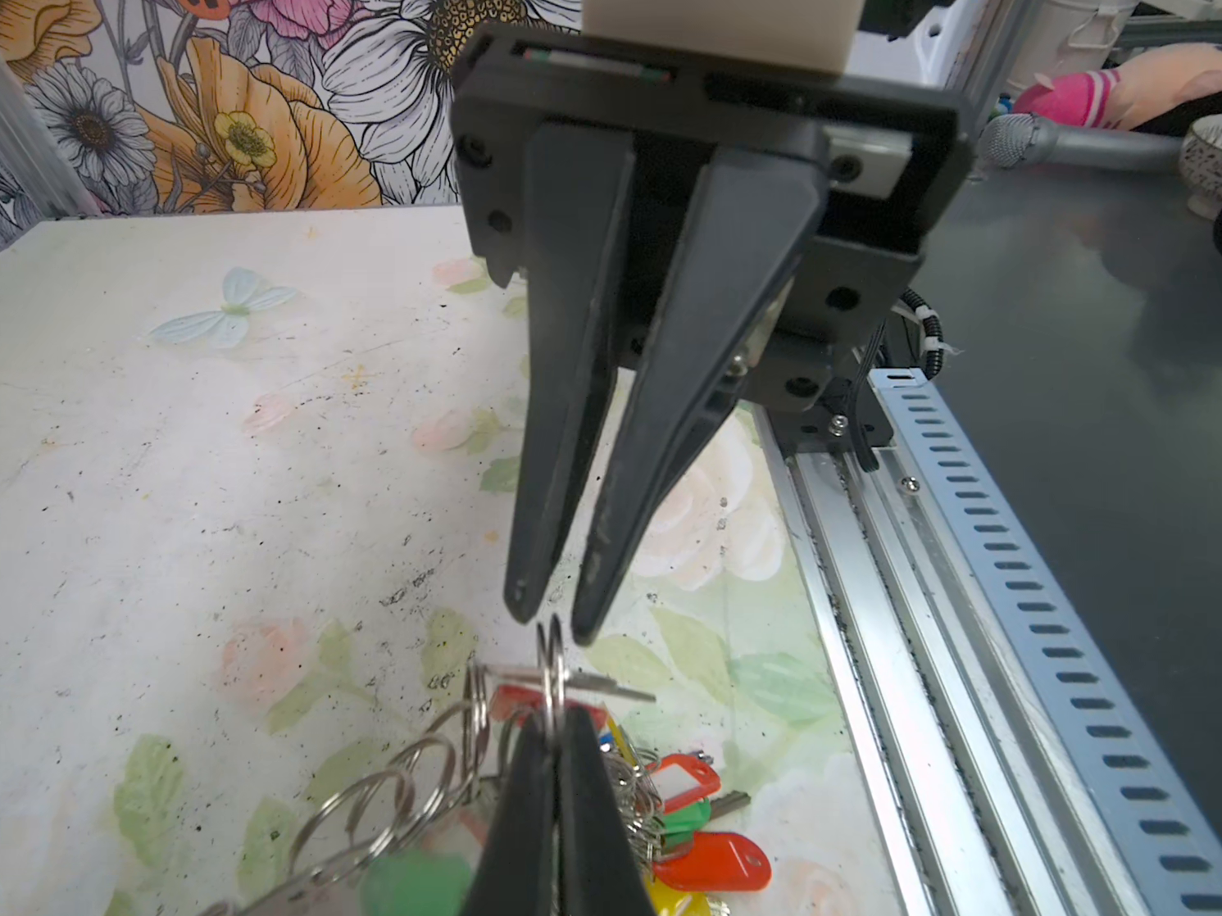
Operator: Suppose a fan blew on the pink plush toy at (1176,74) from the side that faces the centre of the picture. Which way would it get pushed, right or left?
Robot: right
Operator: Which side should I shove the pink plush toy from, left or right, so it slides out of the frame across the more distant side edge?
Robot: right
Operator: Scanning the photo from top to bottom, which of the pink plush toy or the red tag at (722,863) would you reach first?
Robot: the pink plush toy
